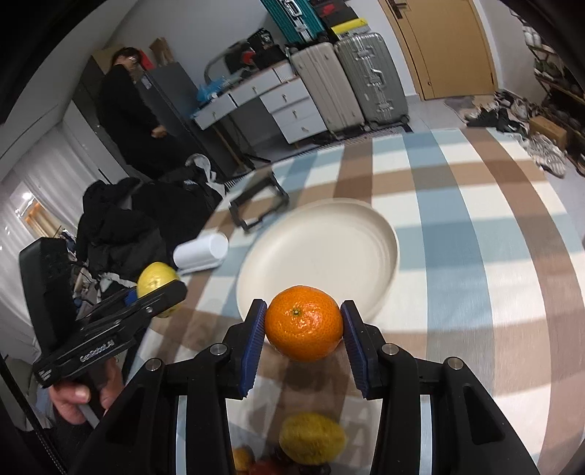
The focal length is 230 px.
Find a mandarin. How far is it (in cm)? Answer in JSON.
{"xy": [304, 323], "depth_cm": 11.2}
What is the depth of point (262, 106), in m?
2.105
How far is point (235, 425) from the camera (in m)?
0.194
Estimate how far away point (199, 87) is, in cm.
196.7
